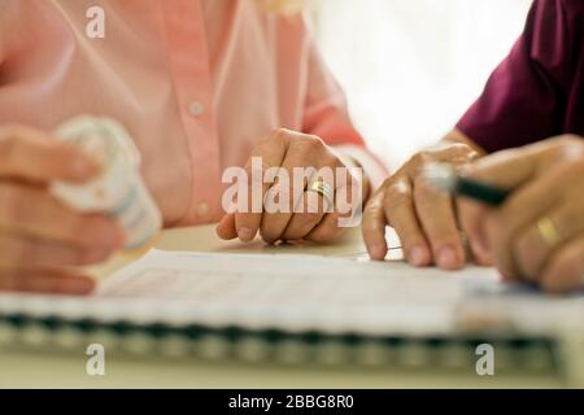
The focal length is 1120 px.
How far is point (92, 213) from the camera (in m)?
0.675
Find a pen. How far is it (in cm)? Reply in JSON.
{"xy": [465, 186], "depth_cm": 65.6}
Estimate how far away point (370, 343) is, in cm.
66.3
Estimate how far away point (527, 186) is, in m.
0.674
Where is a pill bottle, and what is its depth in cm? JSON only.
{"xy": [110, 180], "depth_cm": 64.7}
